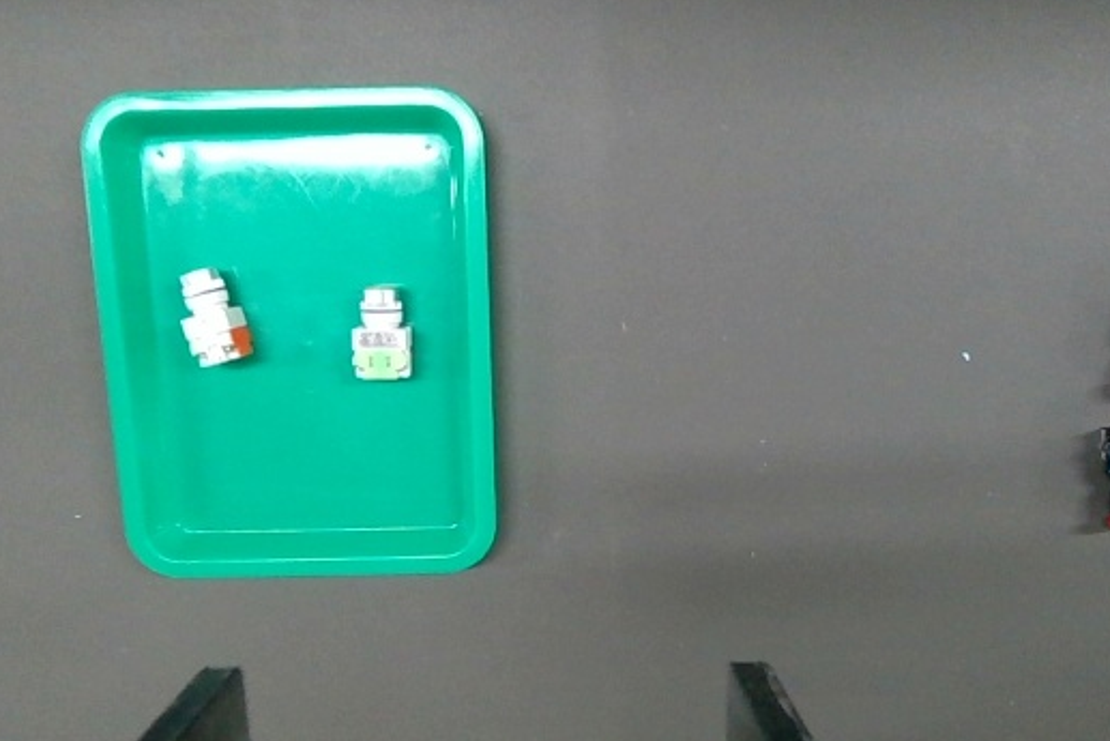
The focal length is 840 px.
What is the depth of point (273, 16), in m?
0.551
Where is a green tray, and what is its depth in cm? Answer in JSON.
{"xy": [271, 462], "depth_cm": 60.7}
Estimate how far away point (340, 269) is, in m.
0.582
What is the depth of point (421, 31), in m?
0.553
